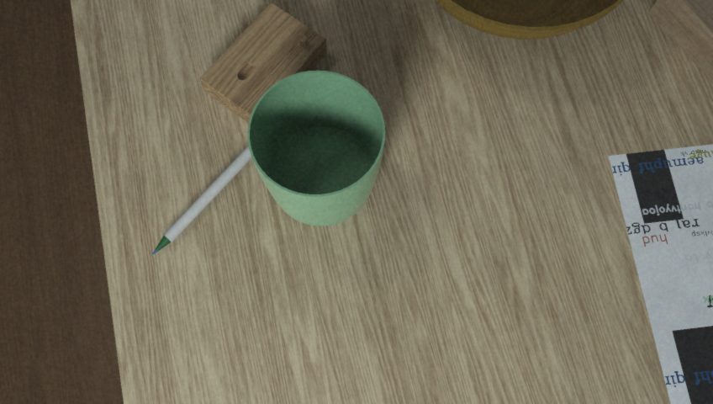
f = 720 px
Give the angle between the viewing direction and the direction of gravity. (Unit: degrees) Around 19 deg.
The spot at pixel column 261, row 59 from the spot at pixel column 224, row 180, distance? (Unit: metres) Around 0.09 m.
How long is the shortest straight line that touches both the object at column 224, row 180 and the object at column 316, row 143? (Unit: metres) Around 0.01 m.
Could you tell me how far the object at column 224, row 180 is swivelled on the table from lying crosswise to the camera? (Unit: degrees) Around 50 deg.
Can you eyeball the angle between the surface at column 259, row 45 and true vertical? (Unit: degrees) Around 90 deg.
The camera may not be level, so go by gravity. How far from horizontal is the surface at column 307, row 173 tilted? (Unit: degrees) Around 0 deg.
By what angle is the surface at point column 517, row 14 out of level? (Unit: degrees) Around 11 deg.
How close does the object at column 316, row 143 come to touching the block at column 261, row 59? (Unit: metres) Around 0.02 m.
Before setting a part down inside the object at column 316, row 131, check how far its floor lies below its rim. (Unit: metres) Around 0.07 m.
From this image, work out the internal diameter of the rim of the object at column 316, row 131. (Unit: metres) Around 0.08 m.
